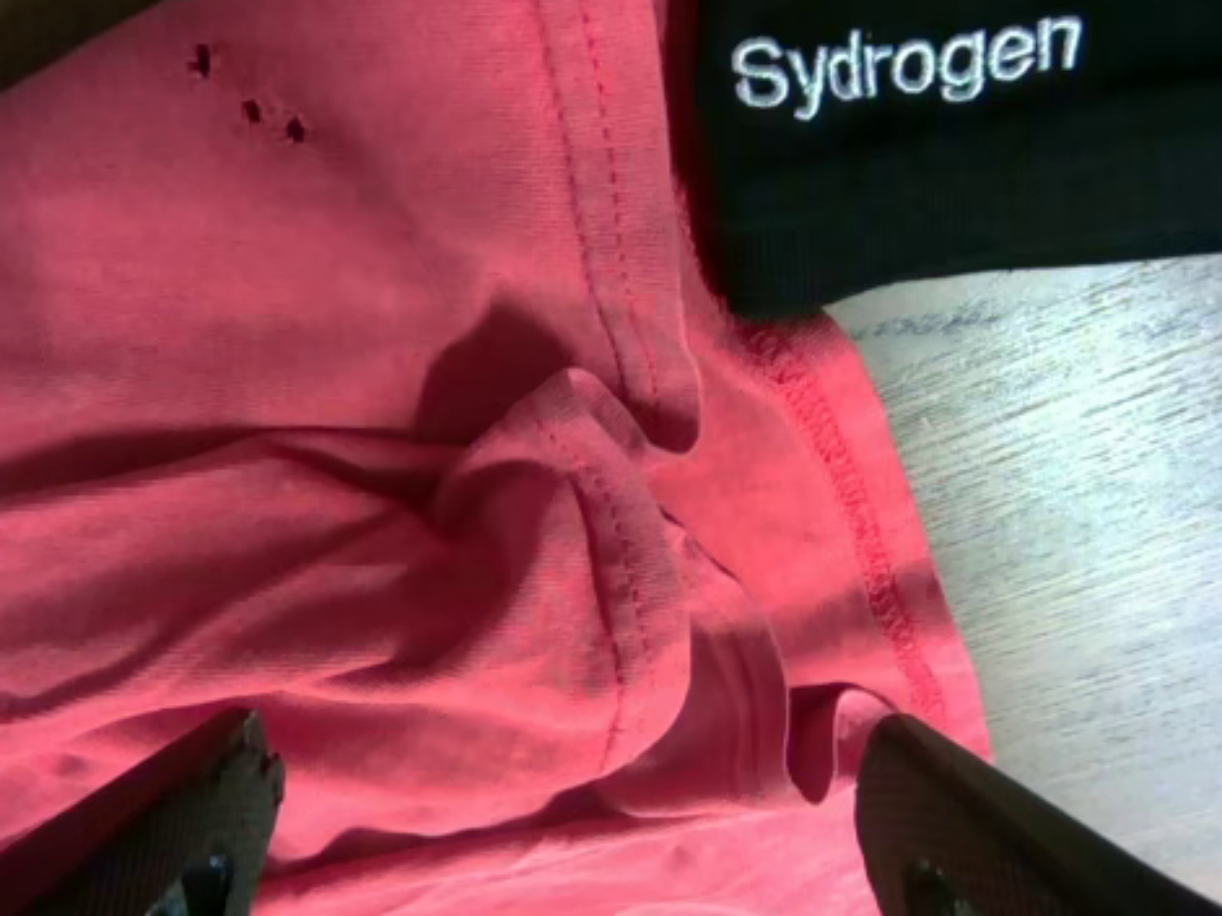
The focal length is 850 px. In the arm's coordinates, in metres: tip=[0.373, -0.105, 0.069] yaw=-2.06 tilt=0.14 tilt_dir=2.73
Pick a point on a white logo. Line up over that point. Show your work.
White logo: pixel (979, 58)
Spot straight below the gripper: (563, 480)
Gap right in the picture ≈ 0.060 m
Gap up in the picture ≈ 0.062 m
Picture right, in the arm's axes = (cos(yaw), sin(yaw)) = (cos(-2.06), sin(-2.06)) = (-0.470, -0.883)
Picture up, in the arm's axes = (-sin(yaw), cos(yaw)) = (0.883, -0.470)
Move = gap right · picture right + gap up · picture up = 0.060 · (-0.470, -0.883) + 0.062 · (0.883, -0.470) = (0.027, -0.082) m
New position = tip + move = (0.373, -0.105) + (0.027, -0.082) = (0.400, -0.187) m
Distance to move = √(0.027² + (-0.082)²) = 0.086 m
Lined up before moving (within 0.02 m)? 0.086 ≥ 0.02, so no
